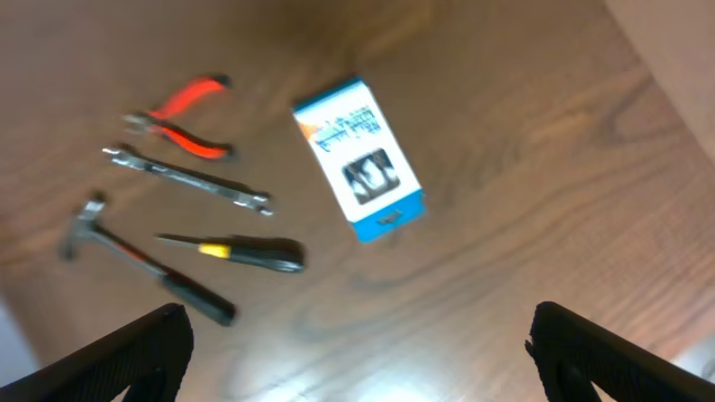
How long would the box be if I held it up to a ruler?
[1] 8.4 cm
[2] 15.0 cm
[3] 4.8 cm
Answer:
2
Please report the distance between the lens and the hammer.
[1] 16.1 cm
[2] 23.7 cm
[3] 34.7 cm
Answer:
3
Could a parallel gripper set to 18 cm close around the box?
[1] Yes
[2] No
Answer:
1
